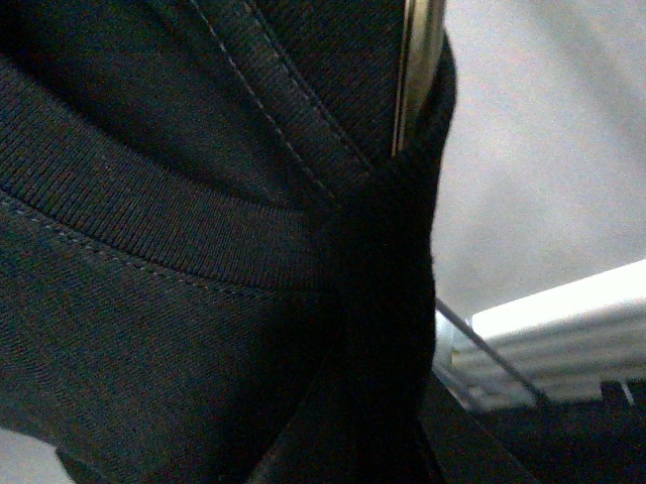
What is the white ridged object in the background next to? A pale, plain surface
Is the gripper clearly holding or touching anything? Dark fabric is bunched up against a thin metallic piece at the top, but it isn't clear whether that piece is part of the gripper.
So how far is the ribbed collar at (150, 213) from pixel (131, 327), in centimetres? 2.5
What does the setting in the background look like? It looks like an indoor room with a pale, plain surface and a white ridged object, all blurry.
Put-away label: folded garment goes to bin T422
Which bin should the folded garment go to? Bin T422
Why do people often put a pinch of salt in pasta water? It seasons the pasta as it cooks, so it tastes less bland.
